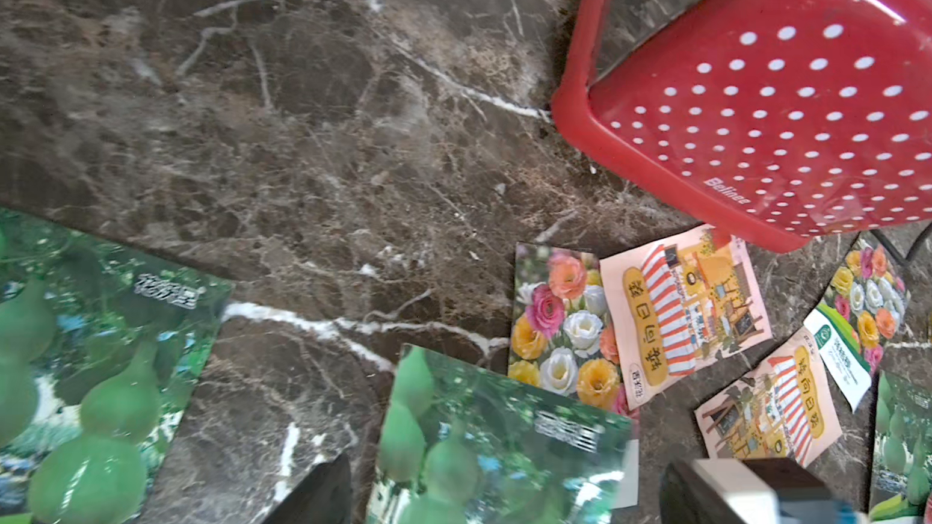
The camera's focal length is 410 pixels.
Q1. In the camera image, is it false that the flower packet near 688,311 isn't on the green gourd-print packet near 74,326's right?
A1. yes

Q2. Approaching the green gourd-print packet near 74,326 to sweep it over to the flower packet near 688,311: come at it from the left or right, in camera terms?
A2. left

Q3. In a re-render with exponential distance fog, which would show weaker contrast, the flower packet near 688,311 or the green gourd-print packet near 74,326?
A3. the flower packet

